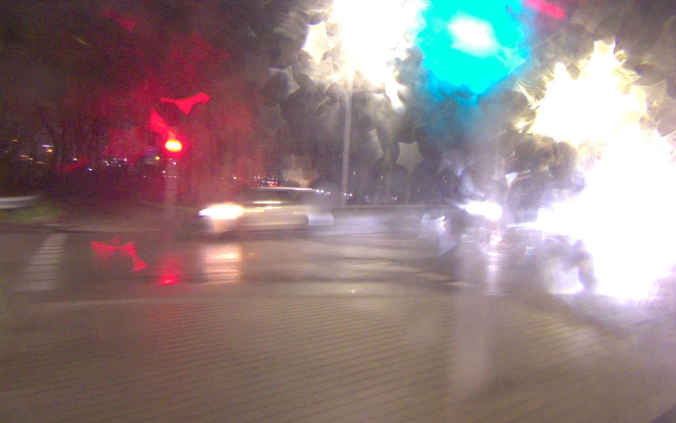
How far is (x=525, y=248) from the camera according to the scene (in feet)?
33.7

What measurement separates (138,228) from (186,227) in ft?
4.62

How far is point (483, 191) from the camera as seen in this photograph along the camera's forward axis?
2.87m

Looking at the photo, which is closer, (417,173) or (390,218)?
(390,218)

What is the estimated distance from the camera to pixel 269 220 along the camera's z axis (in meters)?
12.1

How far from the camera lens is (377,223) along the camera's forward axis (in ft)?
48.0

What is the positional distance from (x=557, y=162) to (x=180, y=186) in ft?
109

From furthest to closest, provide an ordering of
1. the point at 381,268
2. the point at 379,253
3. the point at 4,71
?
the point at 4,71, the point at 379,253, the point at 381,268

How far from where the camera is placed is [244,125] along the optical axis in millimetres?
19191

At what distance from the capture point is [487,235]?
9.55 ft

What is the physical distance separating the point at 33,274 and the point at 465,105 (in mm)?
6208

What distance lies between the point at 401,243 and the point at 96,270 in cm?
671

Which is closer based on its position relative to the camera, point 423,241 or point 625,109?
point 423,241

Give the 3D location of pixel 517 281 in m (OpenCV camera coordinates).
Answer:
(2.98, 1.12, 6.65)

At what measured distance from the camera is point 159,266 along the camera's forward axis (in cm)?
674

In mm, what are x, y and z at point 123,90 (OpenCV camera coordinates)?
(-10012, -5468, 19669)

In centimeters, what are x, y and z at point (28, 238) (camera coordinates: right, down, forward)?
(-705, 60, 981)

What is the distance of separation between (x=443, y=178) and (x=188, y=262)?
32003 mm

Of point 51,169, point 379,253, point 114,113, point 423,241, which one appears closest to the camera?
point 379,253

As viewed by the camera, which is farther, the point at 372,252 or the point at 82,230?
the point at 82,230

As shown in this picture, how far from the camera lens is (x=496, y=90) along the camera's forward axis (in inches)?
111

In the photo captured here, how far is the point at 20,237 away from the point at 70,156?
3555 centimetres

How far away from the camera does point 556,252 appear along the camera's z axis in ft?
32.1
